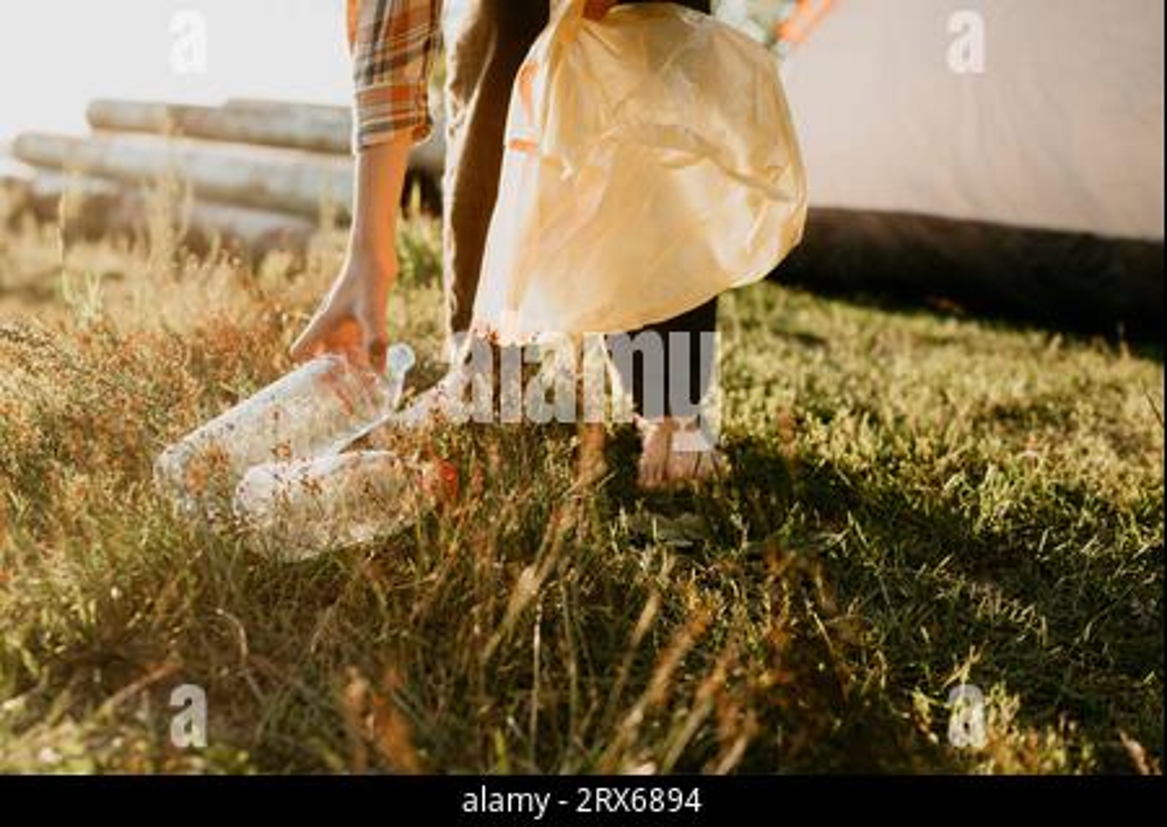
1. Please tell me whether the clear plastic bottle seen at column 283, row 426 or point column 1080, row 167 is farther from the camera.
Point column 1080, row 167 is the more distant one.
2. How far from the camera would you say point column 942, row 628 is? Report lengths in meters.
1.89 m or so.
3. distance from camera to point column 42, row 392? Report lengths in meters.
Around 2.08 m.
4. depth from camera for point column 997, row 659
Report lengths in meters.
Somewhere near 1.84 m.
